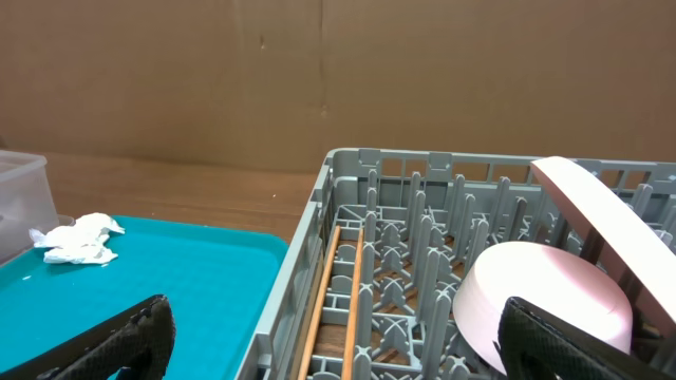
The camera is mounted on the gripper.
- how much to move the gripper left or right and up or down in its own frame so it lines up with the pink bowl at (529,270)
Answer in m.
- Move 0.143m right and 0.088m down.
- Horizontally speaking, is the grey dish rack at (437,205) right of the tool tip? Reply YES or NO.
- YES.
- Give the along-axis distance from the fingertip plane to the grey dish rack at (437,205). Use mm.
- 361mm ahead.
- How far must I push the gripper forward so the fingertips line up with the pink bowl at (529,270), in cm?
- 13.3cm in the pointing direction.
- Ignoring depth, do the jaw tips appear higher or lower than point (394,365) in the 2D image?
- The jaw tips are higher in the 2D image.
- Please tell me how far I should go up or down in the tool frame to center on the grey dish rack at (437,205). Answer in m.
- Move the gripper 0.151m down.
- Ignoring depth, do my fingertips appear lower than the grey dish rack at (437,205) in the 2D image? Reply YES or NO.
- YES.
